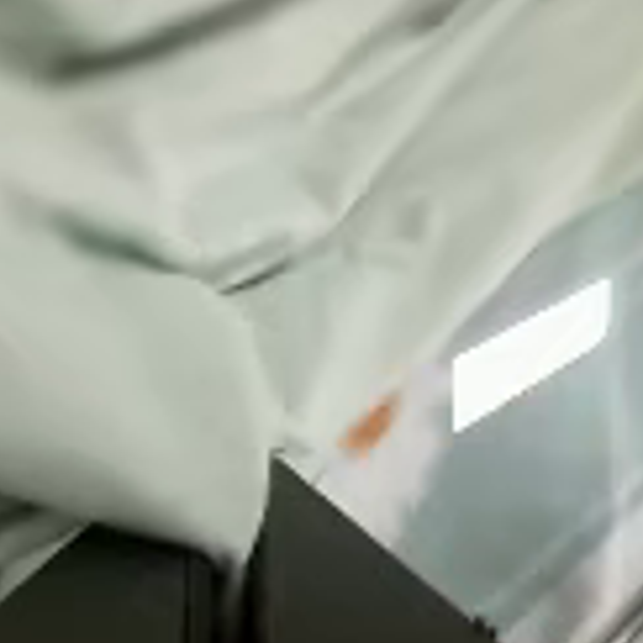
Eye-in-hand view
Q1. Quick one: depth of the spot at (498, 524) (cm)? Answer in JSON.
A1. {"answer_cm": 52.8}

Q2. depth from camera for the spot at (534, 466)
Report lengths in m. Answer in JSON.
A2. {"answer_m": 0.551}

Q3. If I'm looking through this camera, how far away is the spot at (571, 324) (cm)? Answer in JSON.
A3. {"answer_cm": 55.9}

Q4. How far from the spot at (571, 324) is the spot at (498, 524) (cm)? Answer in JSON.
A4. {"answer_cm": 9.5}

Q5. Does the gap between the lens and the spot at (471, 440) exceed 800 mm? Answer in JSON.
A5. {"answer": false}

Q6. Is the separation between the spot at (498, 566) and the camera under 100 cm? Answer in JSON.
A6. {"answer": true}

